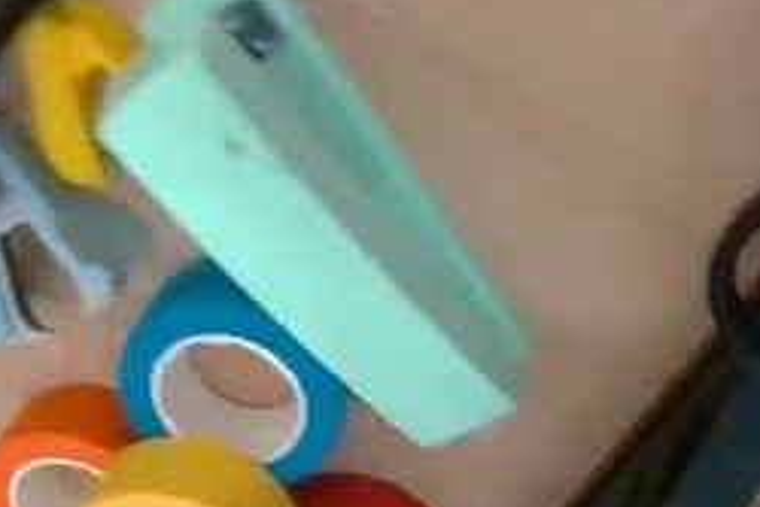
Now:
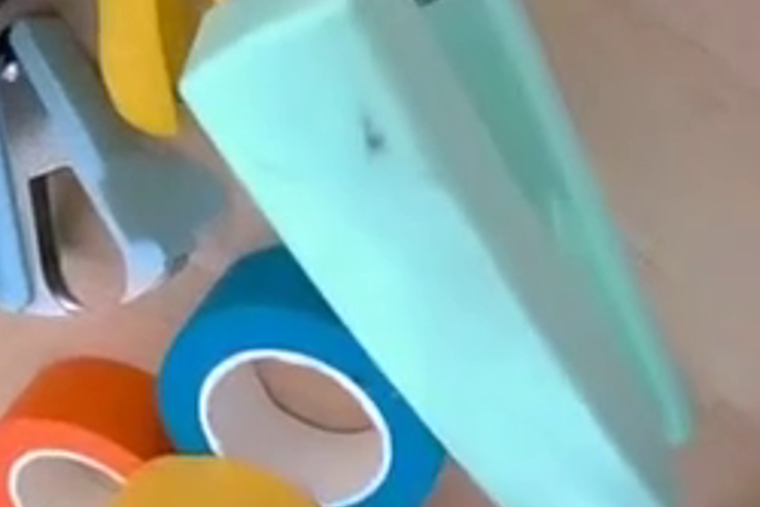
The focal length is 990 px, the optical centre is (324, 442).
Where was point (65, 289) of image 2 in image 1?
[35, 322]
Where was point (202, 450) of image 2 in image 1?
[160, 432]
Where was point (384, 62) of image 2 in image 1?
[228, 93]
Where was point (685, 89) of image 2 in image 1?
[461, 90]
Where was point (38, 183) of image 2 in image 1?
[3, 240]
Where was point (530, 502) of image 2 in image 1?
[411, 412]
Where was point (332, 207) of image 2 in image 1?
[215, 200]
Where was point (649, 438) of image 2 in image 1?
[488, 347]
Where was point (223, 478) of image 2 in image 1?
[179, 446]
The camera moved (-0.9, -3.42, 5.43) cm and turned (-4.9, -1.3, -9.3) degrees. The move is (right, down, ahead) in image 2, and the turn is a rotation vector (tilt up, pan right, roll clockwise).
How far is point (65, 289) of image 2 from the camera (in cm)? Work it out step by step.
Match in image 1: (35, 322)
Lens distortion: small
With the camera's turn undone = (35, 322) rotated by (4.9, 1.3, 9.3) degrees = (85, 192)
Disparity in y = 192 − 289 = -97 px
Pixels from centre = 192 − 442 = -250 px
Depth = (focal length × move down − pixels from centre × move ahead) / disparity = (990 × (-3.42) − (-250) × 5.43) / (-97) = (-3385.8 − (-1357.5)) / (-97) = -2028.3 / (-97) = 20.9 cm
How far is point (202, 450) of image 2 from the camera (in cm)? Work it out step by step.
Match in image 1: (160, 432)
Lens distortion: small
With the camera's turn undone = (160, 432) rotated by (4.9, 1.3, 9.3) degrees = (193, 323)
Disparity in y = 323 − 450 = -127 px
Pixels from centre = 323 − 442 = -119 px
Depth = (focal length × move down − pixels from centre × move ahead) / disparity = (990 × (-3.42) − (-119) × 5.43) / (-127) = (-3385.8 − (-646.17)) / (-127) = -2739.63 / (-127) = 21.6 cm
